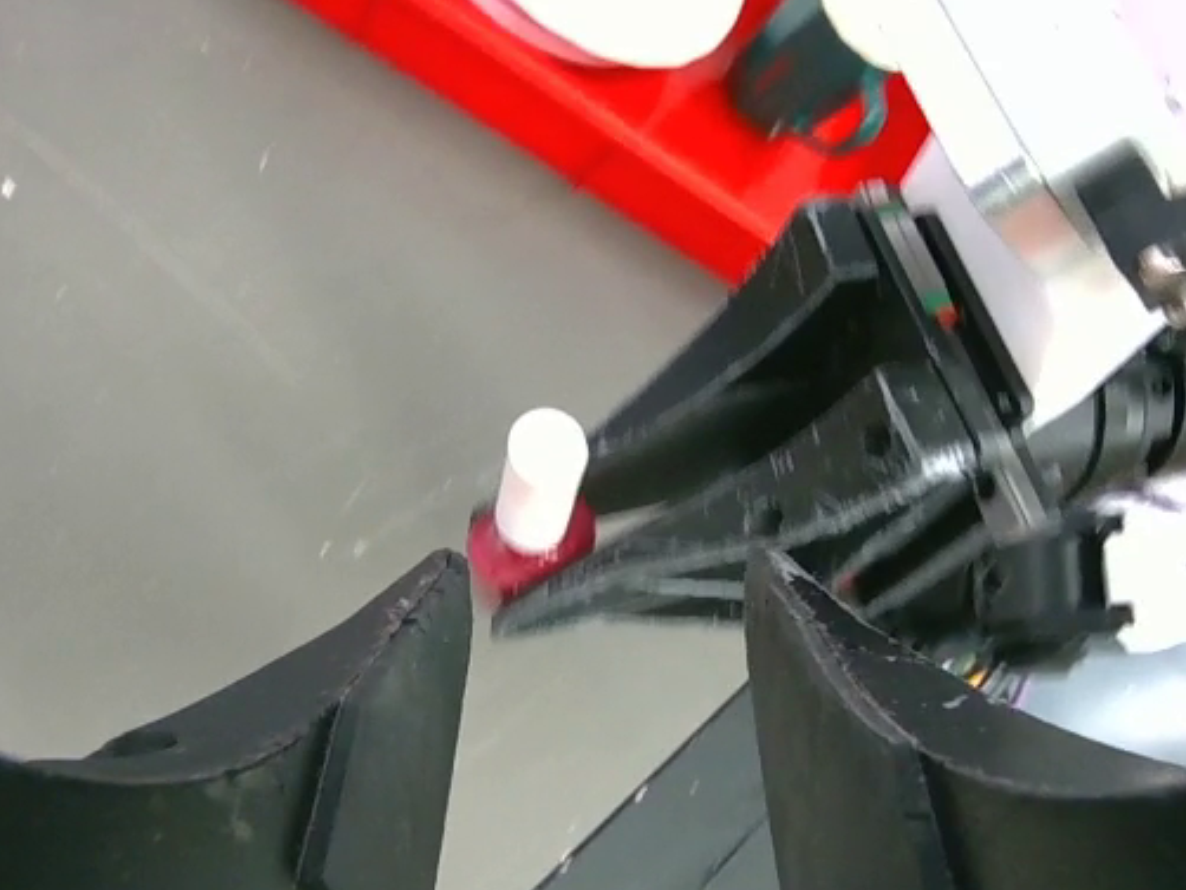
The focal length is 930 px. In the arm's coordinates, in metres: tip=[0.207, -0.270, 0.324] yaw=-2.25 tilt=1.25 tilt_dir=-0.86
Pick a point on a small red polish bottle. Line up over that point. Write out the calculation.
Small red polish bottle: at (535, 529)
Where the gripper would land: (272, 689)
Gap right in the image ≈ 0.010 m
Gap up in the image ≈ 0.018 m
Image right, in the arm's axes = (cos(yaw), sin(yaw)) = (cos(-2.25), sin(-2.25)) = (-0.628, -0.778)
Image up, in the arm's axes = (-sin(yaw), cos(yaw)) = (0.778, -0.628)
Move = gap right × image right + gap up × image up = 0.010 × (-0.628, -0.778) + 0.018 × (0.778, -0.628) = (0.008, -0.019) m
Target = tip + move = (0.207, -0.270) + (0.008, -0.019) = (0.215, -0.289) m
Length of the move = √(0.008² + (-0.019)²) = 0.021 m
Already lined up (within 0.02 m)? 0.021 ≥ 0.02, so no
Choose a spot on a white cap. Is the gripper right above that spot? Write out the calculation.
White cap: at (546, 442)
Where the gripper would land: (272, 689)
Gap right in the image ≈ -0.002 m
Gap up in the image ≈ 0.027 m
Image right, in the arm's axes = (cos(yaw), sin(yaw)) = (cos(-2.25), sin(-2.25)) = (-0.628, -0.778)
Image up, in the arm's axes = (-sin(yaw), cos(yaw)) = (0.778, -0.628)
Move = gap right × image right + gap up × image up = -0.002 × (-0.628, -0.778) + 0.027 × (0.778, -0.628) = (0.022, -0.015) m
Target = tip + move = (0.207, -0.270) + (0.022, -0.015) = (0.229, -0.285) m
Length of the move = √(0.022² + (-0.015)²) = 0.027 m
Lined up (within 0.02 m)? 0.027 ≥ 0.02, so no
